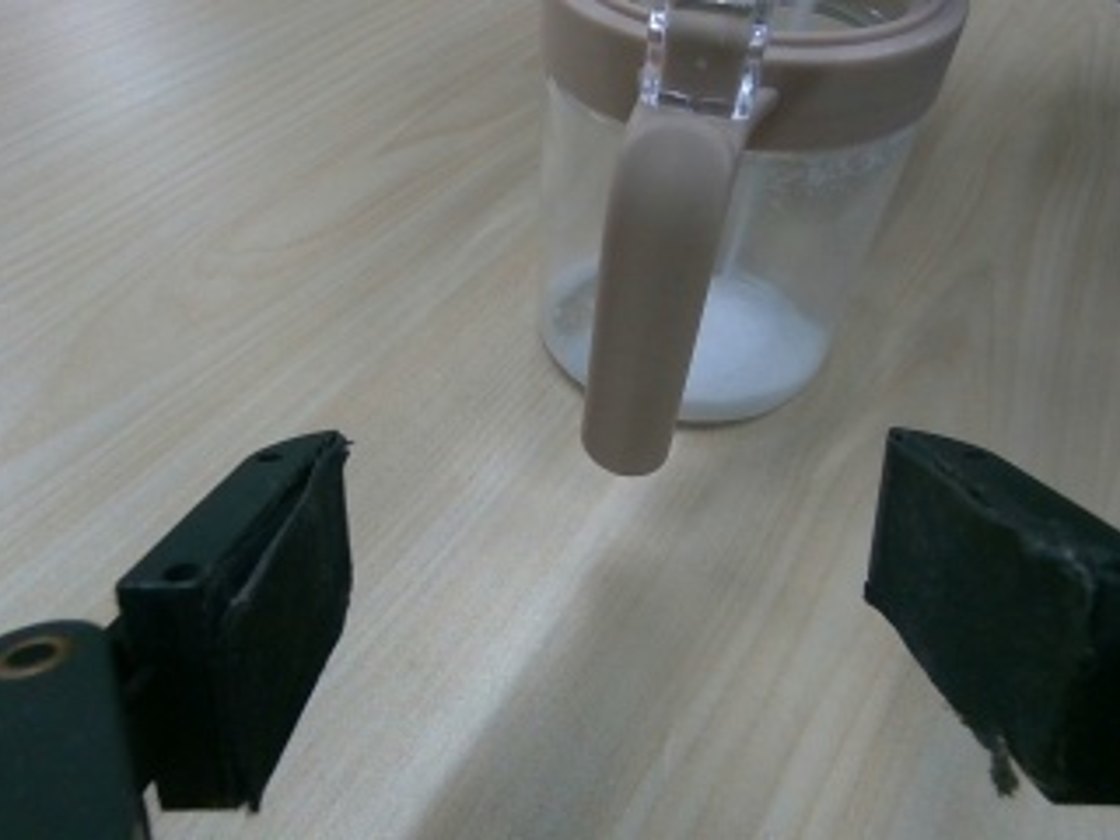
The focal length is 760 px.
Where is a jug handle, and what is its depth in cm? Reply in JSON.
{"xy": [684, 148], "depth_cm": 11.1}
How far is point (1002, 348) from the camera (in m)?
0.215
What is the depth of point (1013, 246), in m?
0.247
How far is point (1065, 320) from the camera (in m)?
0.224
